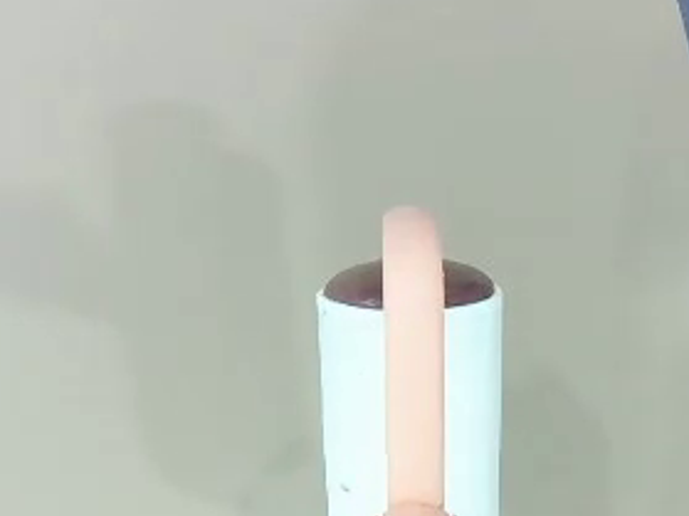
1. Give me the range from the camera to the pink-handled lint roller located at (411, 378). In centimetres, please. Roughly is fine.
approximately 16 cm
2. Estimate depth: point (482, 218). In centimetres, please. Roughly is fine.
approximately 31 cm
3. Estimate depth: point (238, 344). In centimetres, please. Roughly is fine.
approximately 32 cm
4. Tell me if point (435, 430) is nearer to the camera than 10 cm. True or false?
false
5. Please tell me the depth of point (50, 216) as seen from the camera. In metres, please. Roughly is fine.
approximately 0.32 m
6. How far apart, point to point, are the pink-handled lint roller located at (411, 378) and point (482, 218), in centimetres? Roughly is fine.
approximately 16 cm
